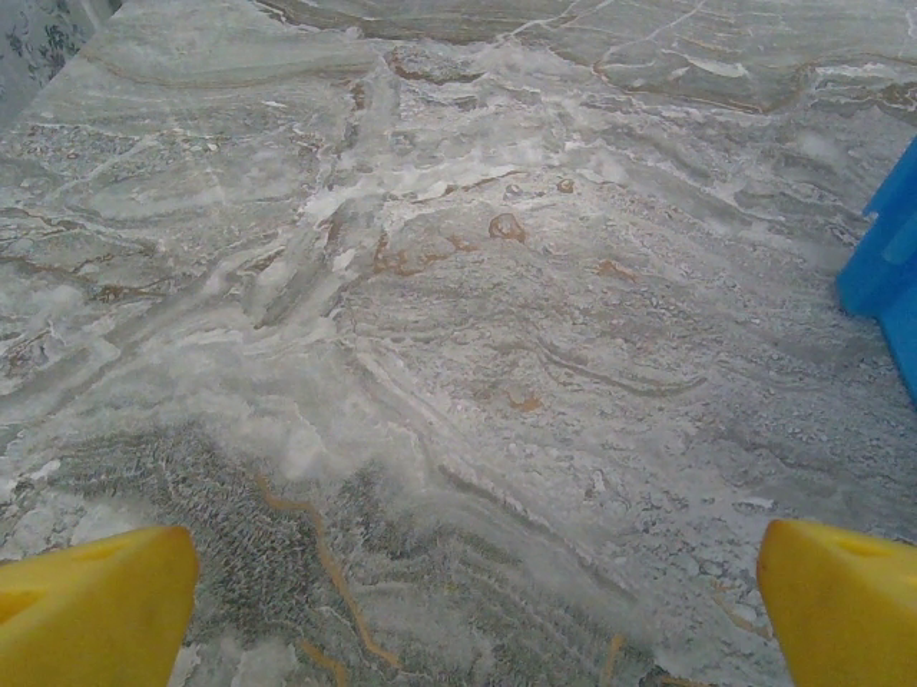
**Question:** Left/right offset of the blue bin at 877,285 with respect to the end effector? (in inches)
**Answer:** 4.8 in to the right

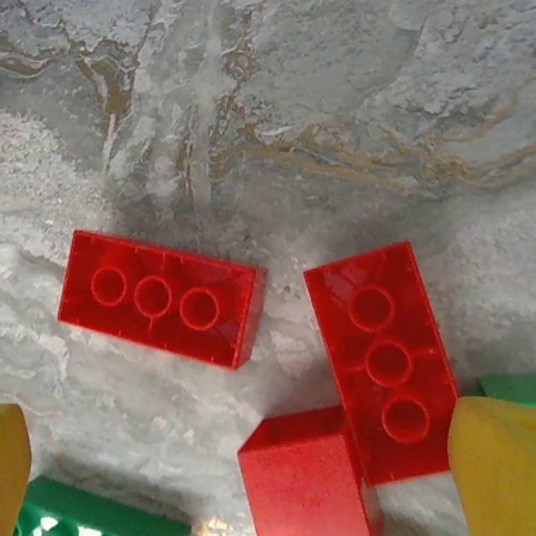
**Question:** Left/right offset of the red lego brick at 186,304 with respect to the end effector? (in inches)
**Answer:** 0.6 in to the left

